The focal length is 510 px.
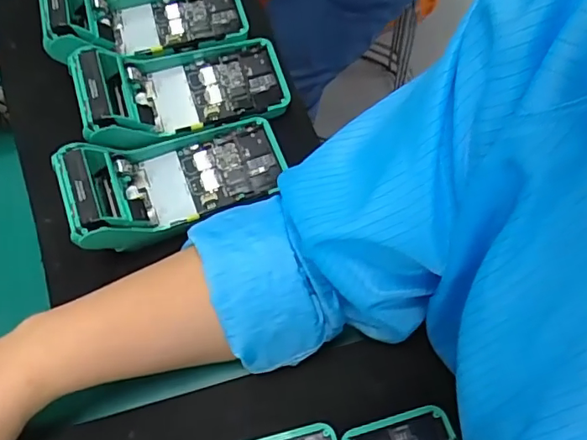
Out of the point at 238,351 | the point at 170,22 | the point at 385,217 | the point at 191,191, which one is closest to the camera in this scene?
the point at 385,217

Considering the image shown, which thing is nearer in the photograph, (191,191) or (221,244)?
(221,244)

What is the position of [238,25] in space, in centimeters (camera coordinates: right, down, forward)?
(-5.1, -17.7, 46.9)

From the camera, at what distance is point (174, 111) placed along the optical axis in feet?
1.46

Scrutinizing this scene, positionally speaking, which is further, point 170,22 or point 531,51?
point 170,22

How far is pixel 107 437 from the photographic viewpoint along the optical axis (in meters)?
0.35

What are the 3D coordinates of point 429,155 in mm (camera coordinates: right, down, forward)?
(67, -32, 253)

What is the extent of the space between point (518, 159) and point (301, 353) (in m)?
0.20

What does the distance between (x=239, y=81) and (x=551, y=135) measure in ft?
1.00

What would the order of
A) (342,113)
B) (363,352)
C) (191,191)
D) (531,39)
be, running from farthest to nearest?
(342,113), (191,191), (363,352), (531,39)

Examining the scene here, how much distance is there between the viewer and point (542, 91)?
0.657 feet

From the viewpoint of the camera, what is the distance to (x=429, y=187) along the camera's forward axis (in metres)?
0.26

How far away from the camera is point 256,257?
32.2 centimetres

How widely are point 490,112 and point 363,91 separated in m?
1.16

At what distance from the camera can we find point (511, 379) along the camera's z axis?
242 millimetres

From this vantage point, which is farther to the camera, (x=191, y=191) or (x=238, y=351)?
(x=191, y=191)

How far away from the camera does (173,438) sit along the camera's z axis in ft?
1.12

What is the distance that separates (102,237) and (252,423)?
0.17 meters

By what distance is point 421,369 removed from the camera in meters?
0.36

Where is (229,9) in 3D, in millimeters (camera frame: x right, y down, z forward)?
(-59, -194, 473)

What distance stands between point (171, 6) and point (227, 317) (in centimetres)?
30.5

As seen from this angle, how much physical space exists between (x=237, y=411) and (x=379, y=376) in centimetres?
10.1

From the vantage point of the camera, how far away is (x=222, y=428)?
1.123ft
